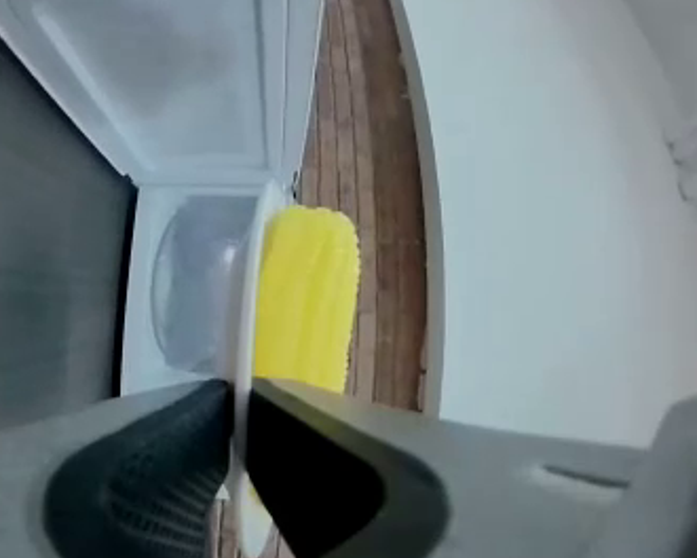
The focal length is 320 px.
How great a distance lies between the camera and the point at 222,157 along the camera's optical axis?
13.17 inches

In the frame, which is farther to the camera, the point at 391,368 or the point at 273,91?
the point at 391,368

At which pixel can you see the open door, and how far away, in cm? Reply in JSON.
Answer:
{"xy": [176, 53], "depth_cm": 17.5}

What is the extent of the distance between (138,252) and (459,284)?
770mm

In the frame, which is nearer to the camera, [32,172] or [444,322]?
[32,172]

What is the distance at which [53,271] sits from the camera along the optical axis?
0.231 m

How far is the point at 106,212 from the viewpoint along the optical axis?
0.323m

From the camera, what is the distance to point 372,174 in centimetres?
97.3

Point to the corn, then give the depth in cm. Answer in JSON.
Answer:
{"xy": [305, 296], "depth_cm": 14.4}

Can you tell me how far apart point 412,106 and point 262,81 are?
0.906 meters

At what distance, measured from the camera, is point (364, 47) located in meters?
1.007

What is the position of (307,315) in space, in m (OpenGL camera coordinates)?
(-0.018, -0.017, -0.145)

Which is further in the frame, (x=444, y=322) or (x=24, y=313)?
(x=444, y=322)

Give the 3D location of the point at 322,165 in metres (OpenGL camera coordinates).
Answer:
(-0.069, 0.342, -0.940)

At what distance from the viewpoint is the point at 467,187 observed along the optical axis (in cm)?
90.7

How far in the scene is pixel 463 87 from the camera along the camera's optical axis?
94.0cm

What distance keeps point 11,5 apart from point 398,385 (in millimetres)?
1069

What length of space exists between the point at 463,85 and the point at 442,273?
60.2cm

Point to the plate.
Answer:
[246, 309]

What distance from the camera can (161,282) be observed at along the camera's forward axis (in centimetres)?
42.9
